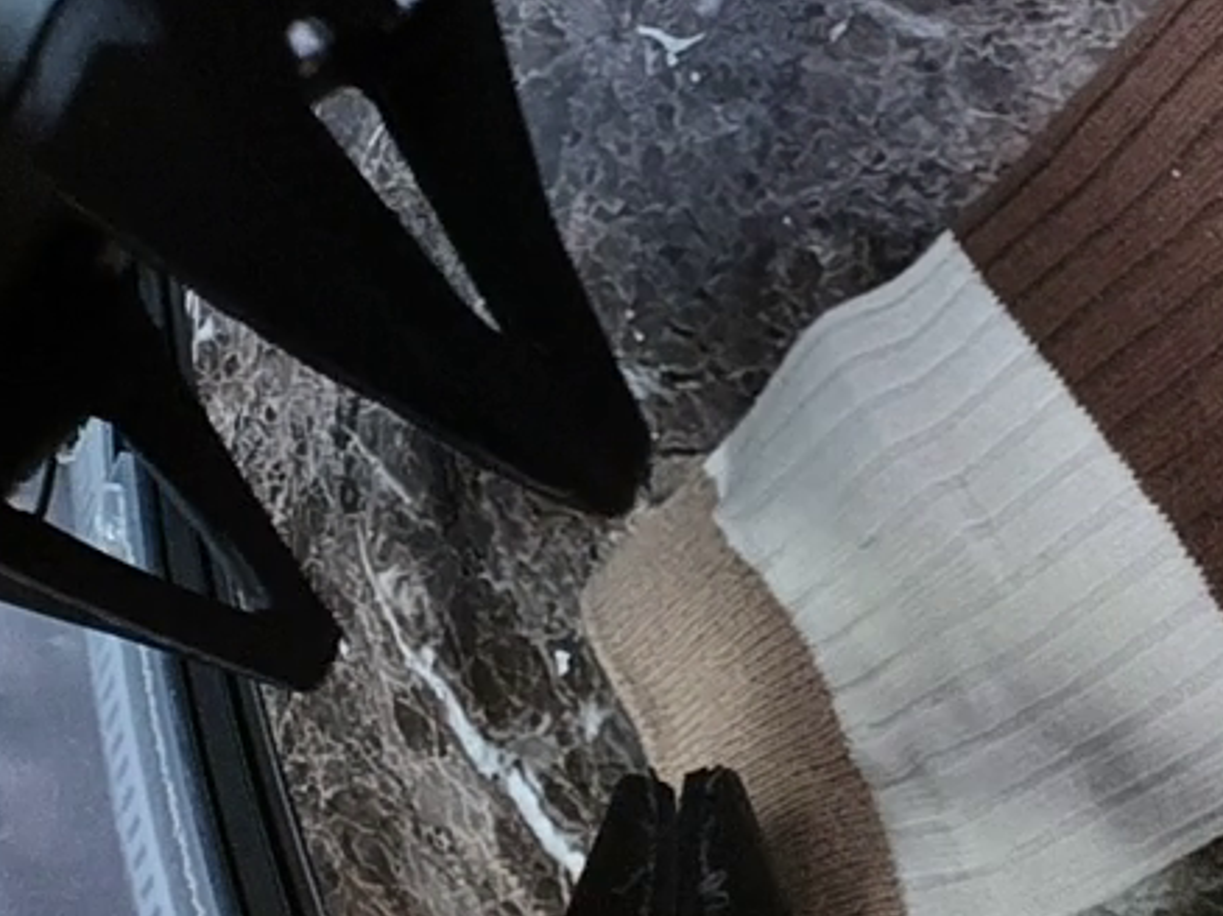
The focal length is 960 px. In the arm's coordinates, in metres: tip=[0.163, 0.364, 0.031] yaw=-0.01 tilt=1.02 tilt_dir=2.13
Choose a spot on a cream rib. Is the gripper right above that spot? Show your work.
Cream rib: at (1051, 705)
Where the gripper would land: (772, 799)
Gap right in the image ≈ 0.035 m
Gap up in the image ≈ 0.010 m
Image right, in the arm's axes = (cos(yaw), sin(yaw)) = (cos(-0.01), sin(-0.01)) = (1.000, -0.010)
Image up, in the arm's axes = (-sin(yaw), cos(yaw)) = (0.010, 1.000)
Move = gap right × image right + gap up × image up = 0.035 × (1.000, -0.010) + 0.010 × (0.010, 1.000) = (0.035, 0.010) m
New position = tip + move = (0.163, 0.364) + (0.035, 0.010) = (0.198, 0.374) m
Distance to move = √(0.035² + 0.010²) = 0.036 m
Lined up (within 0.02 m)? 0.036 ≥ 0.02, so no
